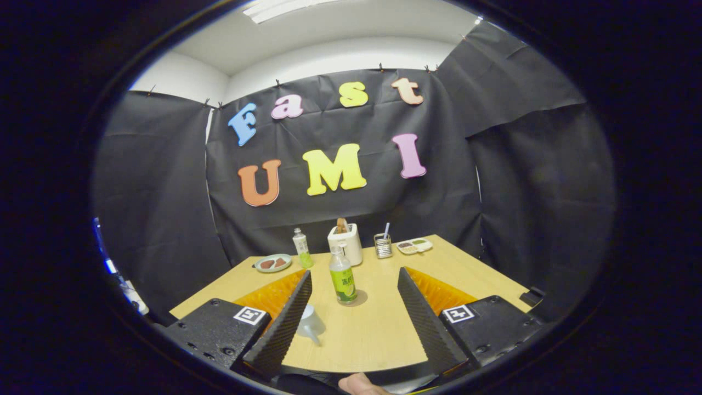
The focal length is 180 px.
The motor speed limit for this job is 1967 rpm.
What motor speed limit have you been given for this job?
The motor speed limit for this job is 1967 rpm.
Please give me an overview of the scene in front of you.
I see a light wooden table with bottles, a plate, a cup, a white toaster-like container and a few other items on it. Black cloth hangs behind the table, with large colourful letters spelling 'Fast UMI'. My two gripper jaws reach in from the lower left and right.
So how far away from us is the pale wooden desk seen at (378, 328) in this picture?
11.6 in
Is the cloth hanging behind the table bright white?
No, the cloth behind the table is black.
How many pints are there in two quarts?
Four pints
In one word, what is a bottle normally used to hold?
Liquid
